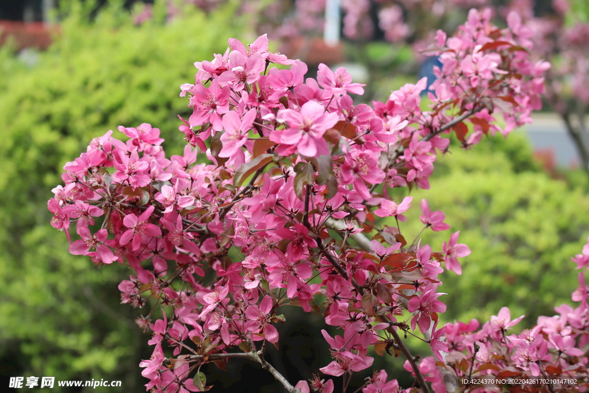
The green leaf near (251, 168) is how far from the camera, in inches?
Approximately 16.3 in
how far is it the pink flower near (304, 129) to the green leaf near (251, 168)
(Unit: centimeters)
Approximately 4.5 cm
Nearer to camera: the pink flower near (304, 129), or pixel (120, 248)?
The pink flower near (304, 129)
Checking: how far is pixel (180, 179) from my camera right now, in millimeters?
Approximately 517 mm
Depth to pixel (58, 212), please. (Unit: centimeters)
Approximately 47.5 cm
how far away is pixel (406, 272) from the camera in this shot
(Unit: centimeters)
Approximately 44.7 cm
